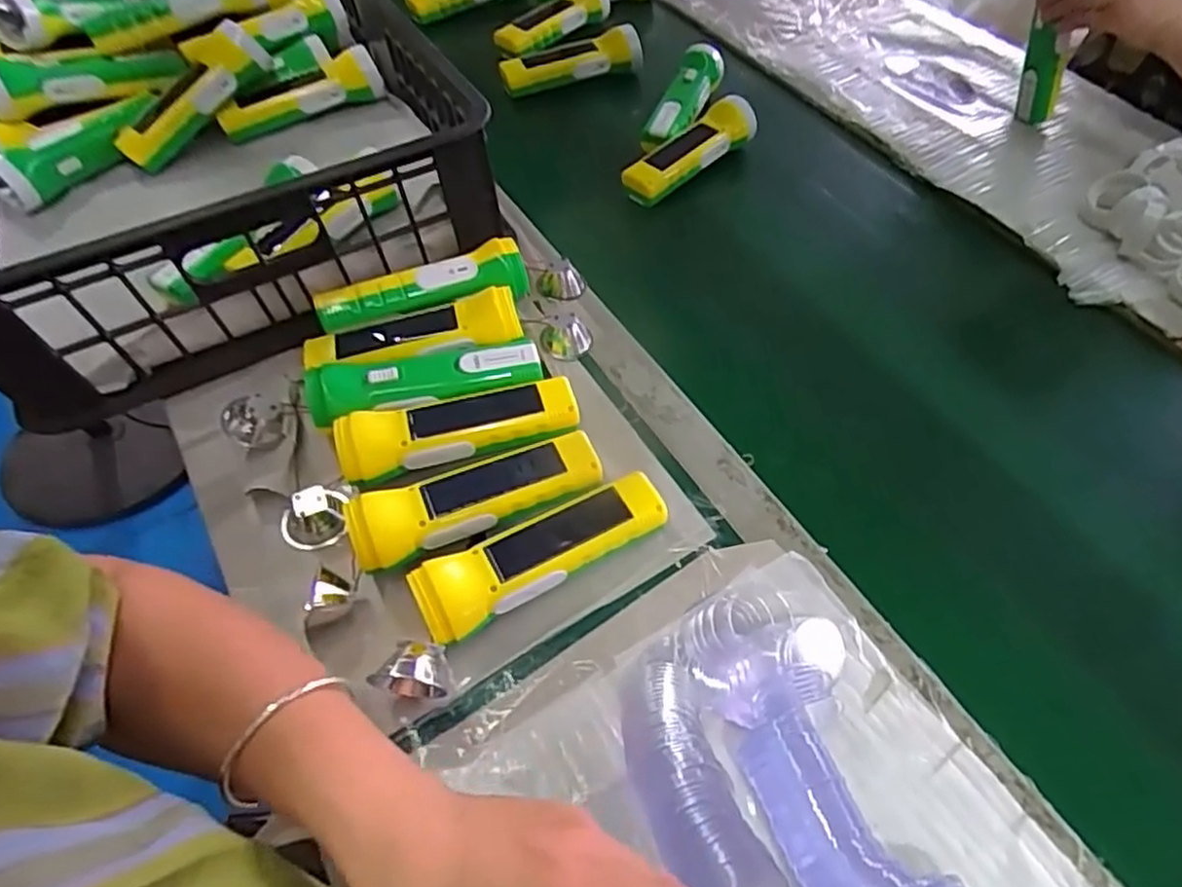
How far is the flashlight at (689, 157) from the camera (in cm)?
74.2
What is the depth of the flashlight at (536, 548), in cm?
45.0
